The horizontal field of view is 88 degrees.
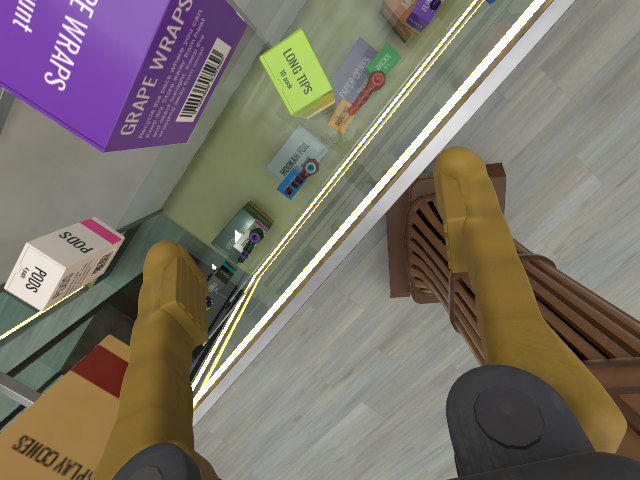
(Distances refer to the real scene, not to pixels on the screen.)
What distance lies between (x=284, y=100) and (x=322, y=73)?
36 millimetres

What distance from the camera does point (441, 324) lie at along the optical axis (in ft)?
5.36

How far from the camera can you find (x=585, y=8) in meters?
1.18

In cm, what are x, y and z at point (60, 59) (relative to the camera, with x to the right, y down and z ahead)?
(-20.0, -13.9, 25.3)

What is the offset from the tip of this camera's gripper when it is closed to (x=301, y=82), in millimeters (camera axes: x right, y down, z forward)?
(-10, -117, 123)

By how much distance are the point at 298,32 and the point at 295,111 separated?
0.06 metres

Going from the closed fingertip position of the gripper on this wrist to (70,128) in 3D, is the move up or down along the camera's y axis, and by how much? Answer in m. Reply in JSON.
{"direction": "up", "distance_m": 0.085}

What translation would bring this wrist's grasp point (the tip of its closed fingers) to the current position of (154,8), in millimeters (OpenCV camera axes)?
(-116, -161, 103)

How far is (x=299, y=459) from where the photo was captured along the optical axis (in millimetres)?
1993

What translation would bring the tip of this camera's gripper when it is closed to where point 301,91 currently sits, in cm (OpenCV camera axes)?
(-1.0, -11.1, 12.5)

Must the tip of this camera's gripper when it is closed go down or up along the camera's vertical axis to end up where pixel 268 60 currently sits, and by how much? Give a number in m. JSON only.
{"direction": "up", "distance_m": 0.132}

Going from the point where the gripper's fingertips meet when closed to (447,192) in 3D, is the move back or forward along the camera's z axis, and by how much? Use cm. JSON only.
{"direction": "back", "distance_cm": 3.2}

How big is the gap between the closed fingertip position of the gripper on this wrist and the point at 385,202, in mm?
318

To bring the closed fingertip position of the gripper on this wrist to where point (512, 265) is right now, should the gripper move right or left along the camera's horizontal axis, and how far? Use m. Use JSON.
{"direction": "right", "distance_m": 0.048}

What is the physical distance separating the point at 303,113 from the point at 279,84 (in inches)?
1.77

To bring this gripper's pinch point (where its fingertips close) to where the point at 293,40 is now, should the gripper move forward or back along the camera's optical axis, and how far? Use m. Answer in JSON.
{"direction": "forward", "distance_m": 0.114}

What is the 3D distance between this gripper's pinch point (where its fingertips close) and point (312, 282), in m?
0.35

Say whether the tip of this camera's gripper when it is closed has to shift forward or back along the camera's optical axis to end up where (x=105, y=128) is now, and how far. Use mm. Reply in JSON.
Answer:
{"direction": "forward", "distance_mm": 133}

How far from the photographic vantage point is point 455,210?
9.5cm

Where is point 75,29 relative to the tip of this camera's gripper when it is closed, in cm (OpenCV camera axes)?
(-17.8, -15.1, 11.0)
